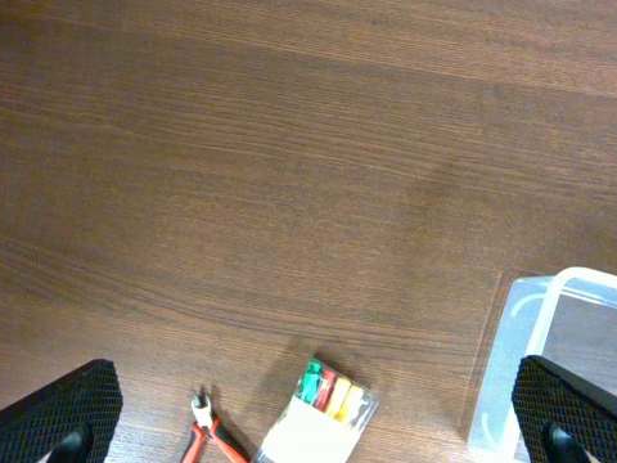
What's the depth to pixel x=458, y=435, in centimetres? Round it.

approx. 37 cm

What distance is pixel x=64, y=206 from the camera at, in centimetres? Round it.

approx. 42 cm

Estimate the camera's range to pixel x=262, y=398. Use centimetres. Round it.

approx. 39 cm

